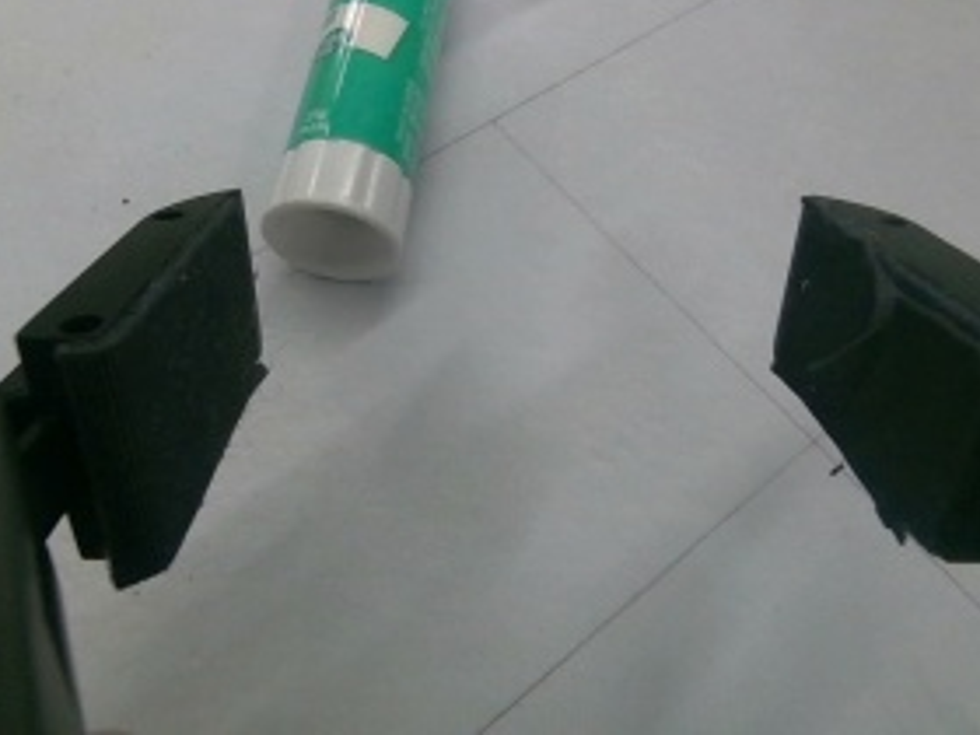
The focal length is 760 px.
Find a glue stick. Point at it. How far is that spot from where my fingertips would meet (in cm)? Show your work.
Where the fingertips would meet: pixel (502, 282), depth ≈ 10.8 cm
Glue stick: pixel (365, 82), depth ≈ 14.0 cm
Forward = object depth - fingertip depth = 14.0 - 10.8 = 3.2 cm
Right of the fingertips ≈ -2.4 cm
Down from the fingertips ≈ -3.8 cm
Total distance = √(forward² + right² + down²) = √(3.2² + (-2.4)² + (-3.8)²) = 5.5 cm
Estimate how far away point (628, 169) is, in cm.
16.2
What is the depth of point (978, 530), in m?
0.078
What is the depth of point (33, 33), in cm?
17.9
